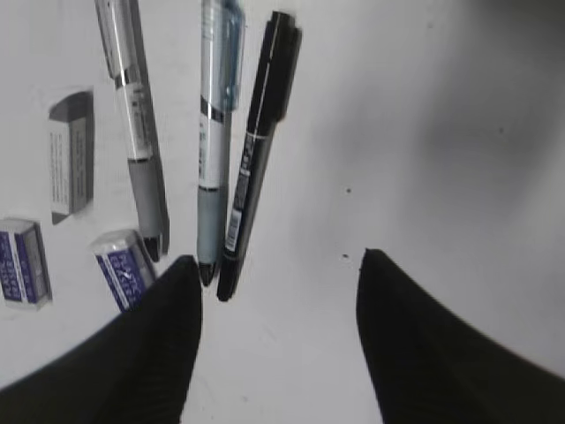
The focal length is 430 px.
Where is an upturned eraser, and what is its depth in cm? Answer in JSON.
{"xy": [73, 155], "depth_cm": 19.4}
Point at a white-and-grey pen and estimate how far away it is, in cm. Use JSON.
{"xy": [137, 124], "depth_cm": 18.9}
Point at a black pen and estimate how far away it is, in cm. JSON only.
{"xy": [260, 142], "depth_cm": 18.6}
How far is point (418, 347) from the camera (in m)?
0.08
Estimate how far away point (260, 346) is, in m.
0.24
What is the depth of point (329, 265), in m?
0.21
